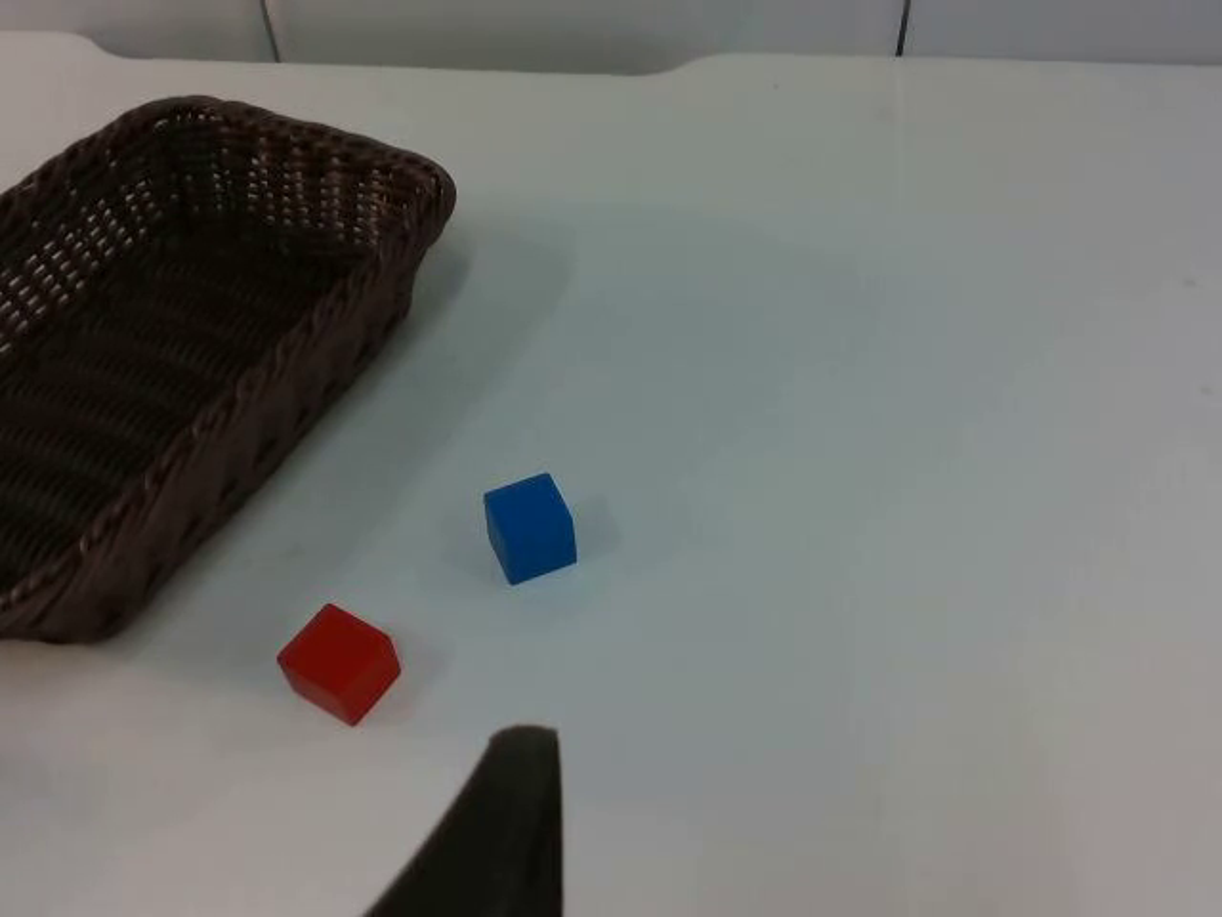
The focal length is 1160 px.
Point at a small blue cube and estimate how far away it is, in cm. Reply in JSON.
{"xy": [529, 530], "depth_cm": 45.5}
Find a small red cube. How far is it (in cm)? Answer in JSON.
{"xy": [340, 661], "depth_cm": 42.2}
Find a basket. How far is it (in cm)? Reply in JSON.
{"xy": [327, 352], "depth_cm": 48.3}
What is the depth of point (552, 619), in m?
0.46
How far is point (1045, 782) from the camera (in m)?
0.41
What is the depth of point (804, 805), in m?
0.41
